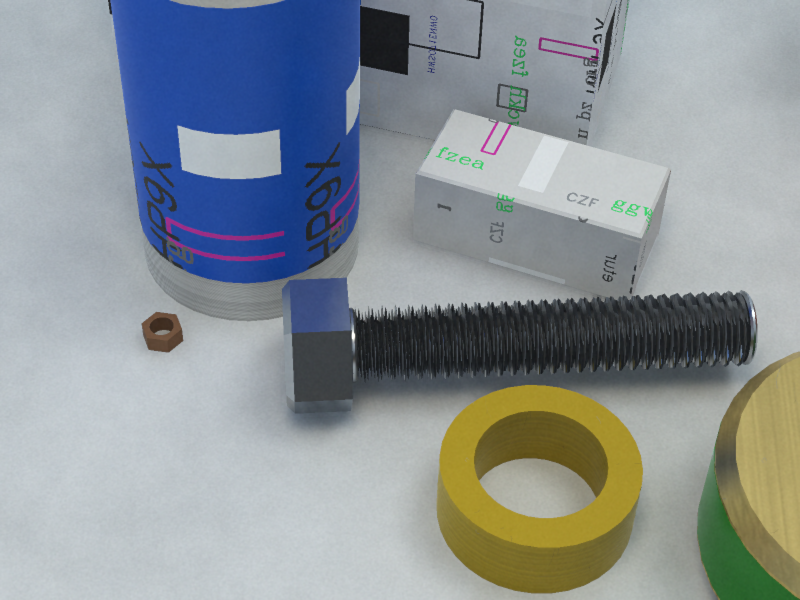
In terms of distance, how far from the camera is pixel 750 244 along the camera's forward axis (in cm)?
46.4

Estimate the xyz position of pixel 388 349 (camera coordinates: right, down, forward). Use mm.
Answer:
(-3, 12, 406)

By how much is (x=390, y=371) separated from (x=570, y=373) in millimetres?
50

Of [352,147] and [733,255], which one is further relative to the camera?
[733,255]

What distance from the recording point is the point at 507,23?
17.79 inches

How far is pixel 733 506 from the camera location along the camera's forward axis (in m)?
0.36

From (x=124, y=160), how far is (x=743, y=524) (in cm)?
22.2

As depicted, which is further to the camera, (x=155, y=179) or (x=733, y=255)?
(x=733, y=255)

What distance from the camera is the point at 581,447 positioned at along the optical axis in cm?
39.8

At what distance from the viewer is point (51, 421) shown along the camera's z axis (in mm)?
414

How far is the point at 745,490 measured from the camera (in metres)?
0.36

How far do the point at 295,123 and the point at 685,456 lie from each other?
129 mm

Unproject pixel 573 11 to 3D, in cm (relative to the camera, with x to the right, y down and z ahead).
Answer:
(4.8, -7.9, 44.3)

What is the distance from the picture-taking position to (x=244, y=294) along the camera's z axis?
16.99 inches

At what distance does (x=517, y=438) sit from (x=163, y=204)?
4.29 inches

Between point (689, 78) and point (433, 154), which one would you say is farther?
point (689, 78)

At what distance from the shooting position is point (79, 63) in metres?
0.51
